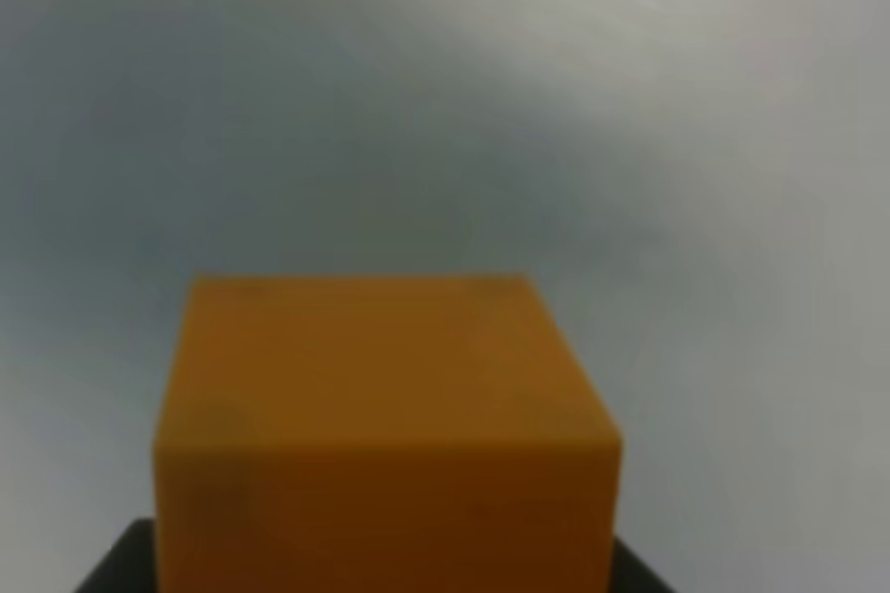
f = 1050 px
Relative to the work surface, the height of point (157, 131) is 0.0 centimeters.
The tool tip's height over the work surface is 6.2 centimeters.
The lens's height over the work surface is 16.4 centimeters.
